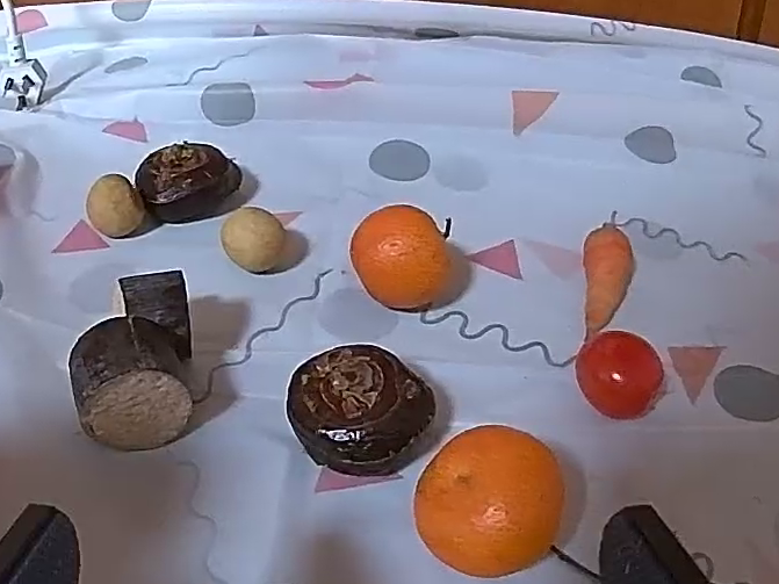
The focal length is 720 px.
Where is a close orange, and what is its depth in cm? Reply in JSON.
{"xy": [490, 502], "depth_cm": 17.0}
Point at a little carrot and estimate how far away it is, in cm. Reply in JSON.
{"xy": [606, 269], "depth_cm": 27.2}
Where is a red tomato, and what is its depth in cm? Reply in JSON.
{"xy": [618, 374], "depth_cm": 21.8}
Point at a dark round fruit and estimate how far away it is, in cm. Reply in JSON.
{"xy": [188, 182], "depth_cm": 30.4}
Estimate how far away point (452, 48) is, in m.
0.44
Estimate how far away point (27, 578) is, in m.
0.09
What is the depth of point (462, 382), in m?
0.24
